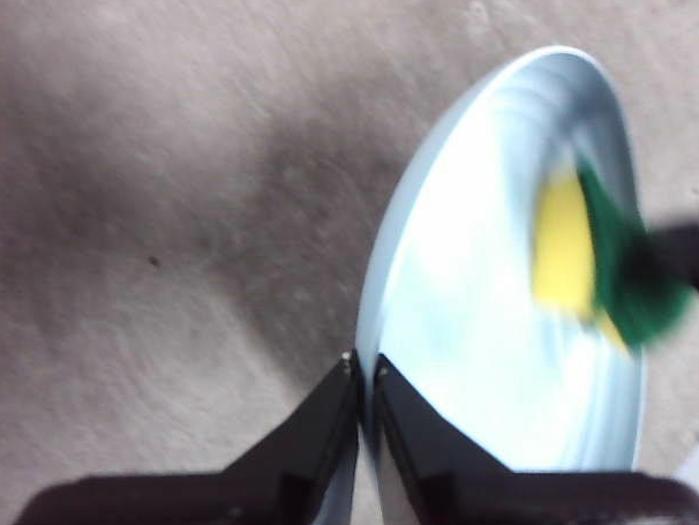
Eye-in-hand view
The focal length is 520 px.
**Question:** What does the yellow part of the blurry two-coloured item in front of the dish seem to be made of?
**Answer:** It seems to be made of soft foam, like a kitchen sponge.

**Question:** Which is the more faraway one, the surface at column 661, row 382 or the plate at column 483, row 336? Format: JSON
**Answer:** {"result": "surface at column 661, row 382"}

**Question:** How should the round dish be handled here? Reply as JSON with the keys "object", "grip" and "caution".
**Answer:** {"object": "round dish", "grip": "pinch the rim firmly between the two fingers", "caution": "keep it steady so that it does not twist or slip when something presses on it"}

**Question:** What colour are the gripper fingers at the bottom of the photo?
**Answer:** The gripper fingers are black.

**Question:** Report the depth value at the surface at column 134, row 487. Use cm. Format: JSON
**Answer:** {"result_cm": 5.7}

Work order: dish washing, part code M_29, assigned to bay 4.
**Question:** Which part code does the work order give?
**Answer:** The work order gives the part code M_29.

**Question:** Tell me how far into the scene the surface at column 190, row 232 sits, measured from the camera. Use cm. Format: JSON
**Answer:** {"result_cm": 20.8}

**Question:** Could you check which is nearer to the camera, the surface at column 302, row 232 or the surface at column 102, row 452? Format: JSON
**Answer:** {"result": "surface at column 102, row 452"}

